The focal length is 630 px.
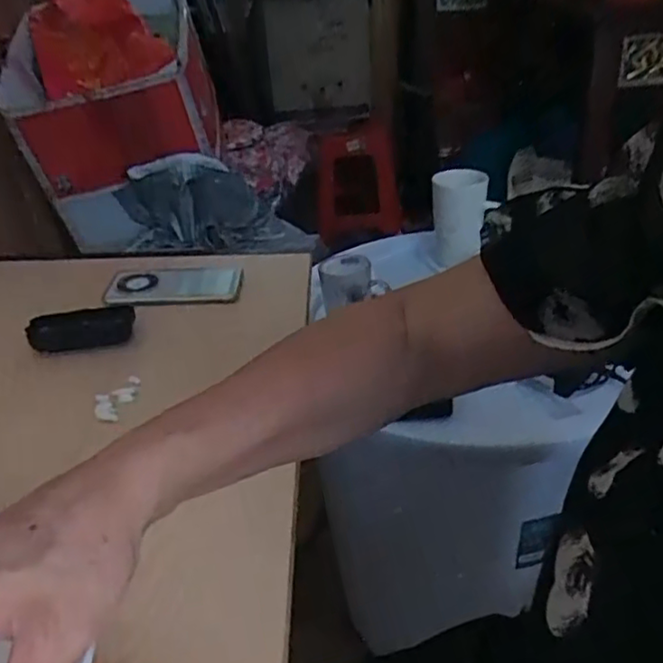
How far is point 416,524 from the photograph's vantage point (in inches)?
33.23

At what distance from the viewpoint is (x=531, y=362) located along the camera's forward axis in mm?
393

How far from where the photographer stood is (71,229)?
1427mm

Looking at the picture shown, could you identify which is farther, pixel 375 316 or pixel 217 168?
pixel 217 168

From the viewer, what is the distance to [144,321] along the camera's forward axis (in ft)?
2.43

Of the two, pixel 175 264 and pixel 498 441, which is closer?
pixel 498 441

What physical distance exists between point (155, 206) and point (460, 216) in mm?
732

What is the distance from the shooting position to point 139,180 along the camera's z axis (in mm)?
1345

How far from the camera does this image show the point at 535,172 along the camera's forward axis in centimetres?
231.8

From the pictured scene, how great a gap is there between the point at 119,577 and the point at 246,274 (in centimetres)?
61.3

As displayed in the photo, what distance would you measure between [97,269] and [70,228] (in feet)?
2.11

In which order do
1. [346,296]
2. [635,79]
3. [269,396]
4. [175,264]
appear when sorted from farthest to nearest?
[635,79]
[346,296]
[175,264]
[269,396]

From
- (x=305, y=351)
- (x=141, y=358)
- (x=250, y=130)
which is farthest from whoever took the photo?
(x=250, y=130)

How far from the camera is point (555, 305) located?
1.099ft

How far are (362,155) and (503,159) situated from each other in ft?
2.41

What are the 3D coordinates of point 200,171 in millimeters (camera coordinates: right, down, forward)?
(-281, -345, 1365)

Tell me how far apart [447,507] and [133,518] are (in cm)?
62.8

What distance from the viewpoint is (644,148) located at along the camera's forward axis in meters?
0.31

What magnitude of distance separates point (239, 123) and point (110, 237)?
0.67 metres

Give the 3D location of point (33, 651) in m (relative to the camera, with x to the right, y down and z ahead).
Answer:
(-0.108, 0.116, 0.229)

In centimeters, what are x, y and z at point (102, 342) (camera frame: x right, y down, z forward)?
(-26.3, 1.3, 72.8)

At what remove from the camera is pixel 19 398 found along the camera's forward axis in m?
0.75

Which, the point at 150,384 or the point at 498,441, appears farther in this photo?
the point at 150,384
